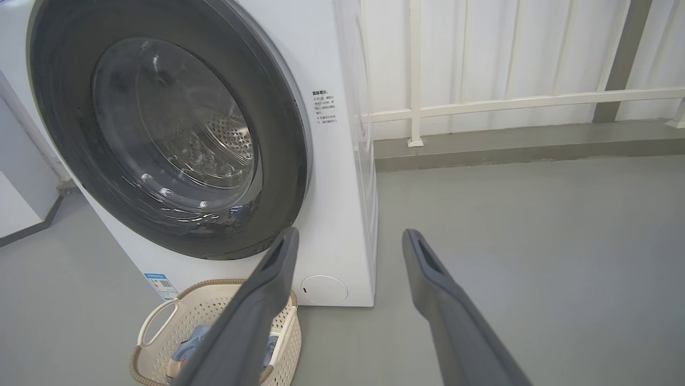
(1) Depth estimate for the point at (149, 123), please. In cm, please.
Solution: around 49.4 cm
(2) The point at (403, 294): more than 30 cm from the lens or not? (Y/N)
Solution: Y
(3) Which of these two is further from the camera: the point at (285, 216), the point at (461, 184)?
Solution: the point at (461, 184)
(4) Camera distance of the point at (151, 51)? In cm, please.
Solution: around 40.3 cm
(5) Please tell me the depth of the point at (530, 351) as seen from the camera. In cm, please.
Solution: around 48.0 cm
(6) Range to the point at (588, 66)? In cm, please.
Solution: around 102.2 cm
